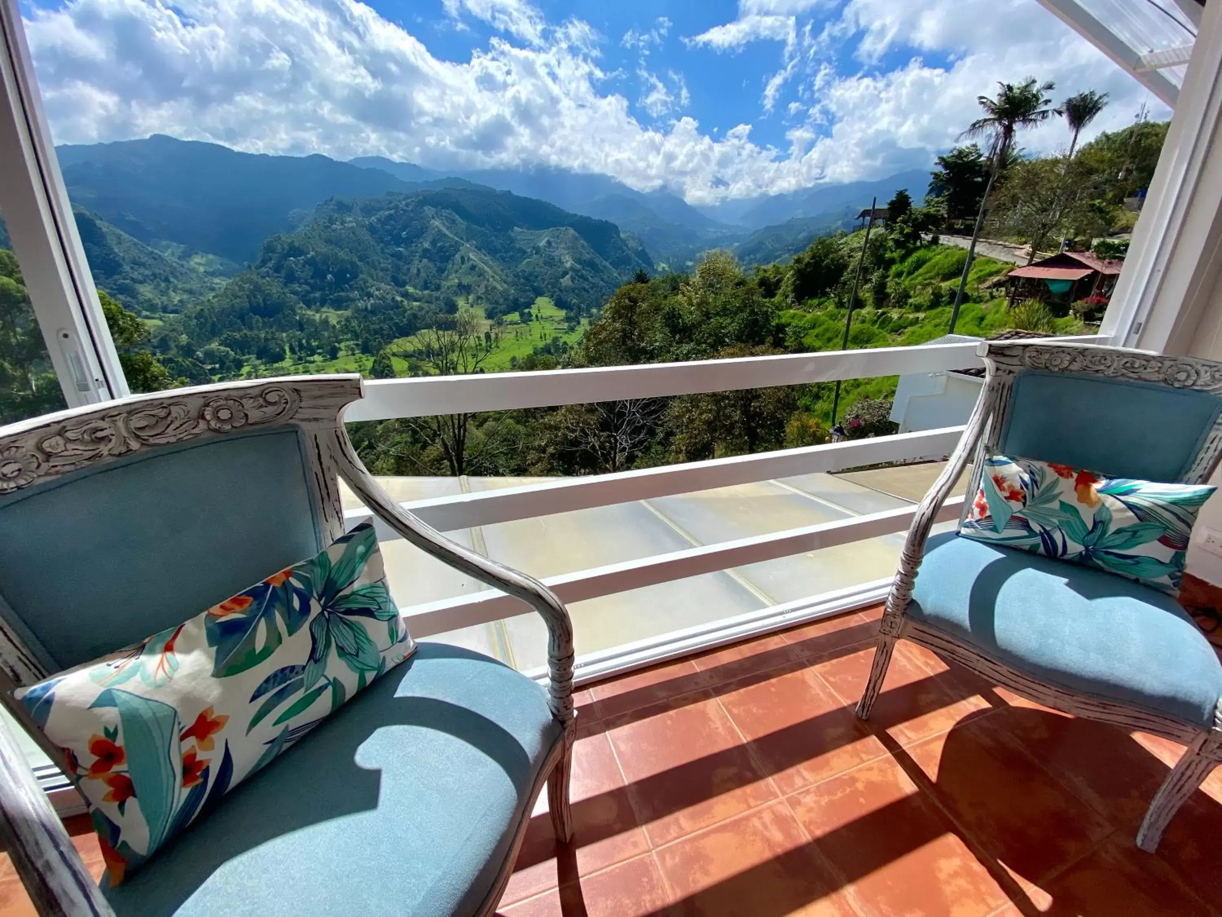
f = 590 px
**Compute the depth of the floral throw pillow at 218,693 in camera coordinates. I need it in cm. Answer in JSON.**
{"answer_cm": 77.4}

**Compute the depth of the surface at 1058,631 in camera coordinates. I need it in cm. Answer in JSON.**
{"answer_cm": 109.7}

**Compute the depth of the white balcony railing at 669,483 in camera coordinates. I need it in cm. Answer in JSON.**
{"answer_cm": 139.2}

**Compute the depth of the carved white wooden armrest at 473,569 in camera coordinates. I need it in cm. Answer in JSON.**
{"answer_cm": 99.2}

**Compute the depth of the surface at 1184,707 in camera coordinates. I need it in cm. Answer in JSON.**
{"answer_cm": 99.2}

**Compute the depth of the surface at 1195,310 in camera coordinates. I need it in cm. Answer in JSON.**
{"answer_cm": 169.7}

